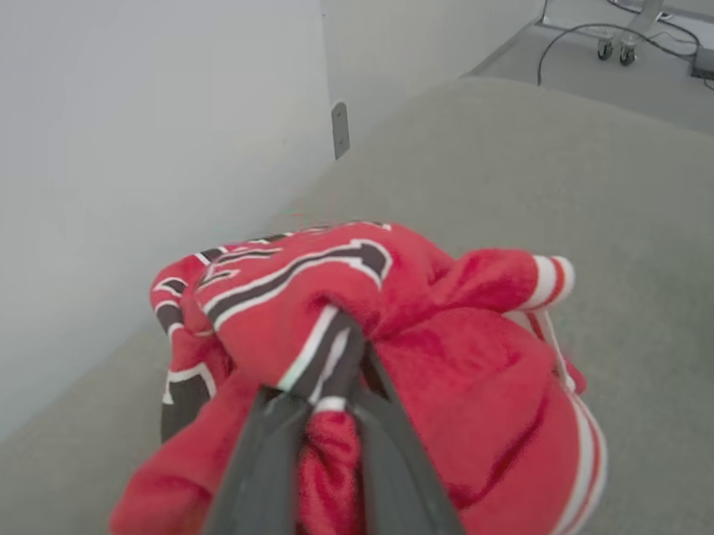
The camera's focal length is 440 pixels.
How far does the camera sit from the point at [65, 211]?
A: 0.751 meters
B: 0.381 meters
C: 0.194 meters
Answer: B
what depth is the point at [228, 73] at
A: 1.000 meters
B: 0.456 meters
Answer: B
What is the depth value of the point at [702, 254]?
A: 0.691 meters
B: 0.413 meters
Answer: B
